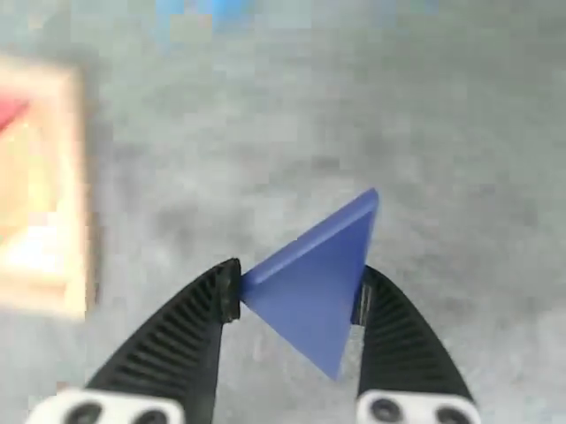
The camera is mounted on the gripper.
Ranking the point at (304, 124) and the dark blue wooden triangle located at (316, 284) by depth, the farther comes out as the point at (304, 124).
